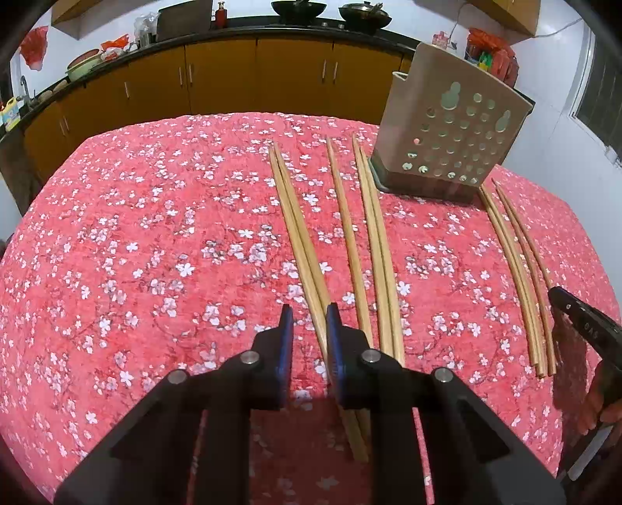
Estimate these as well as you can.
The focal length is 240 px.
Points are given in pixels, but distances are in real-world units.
* **the point at <501, 215> distance from the point at <193, 394>:** 350 mm.
* **the point at <501, 215> distance from viewpoint:** 236 mm.
* **the point at <110, 236> range from camera:** 151 mm.
* **camera range to the point at <257, 345>:** 84 mm.
* **measured depth of the point at <193, 394>:** 61 mm.
* **viewer distance to the point at <359, 149>:** 253 mm.
